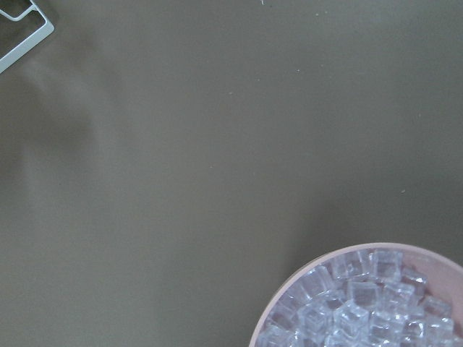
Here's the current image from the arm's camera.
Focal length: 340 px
What is the depth value of the ice at pixel 364,293? Use meters. A rough figure will do. Use a full sentence.
Answer: Looking through the camera, the ice at pixel 364,293 is about 0.27 m away.
